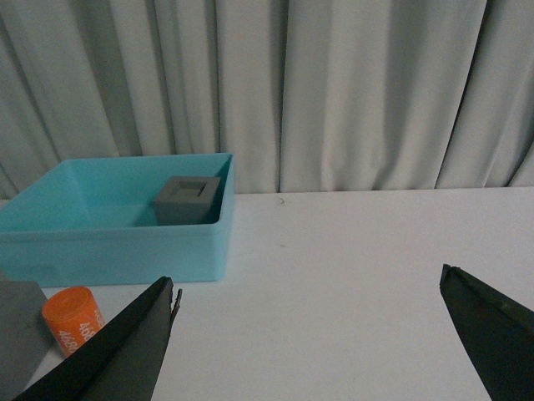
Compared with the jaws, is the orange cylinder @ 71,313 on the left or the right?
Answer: Left.
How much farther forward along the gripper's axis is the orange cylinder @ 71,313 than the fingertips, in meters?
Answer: 0.155 m.
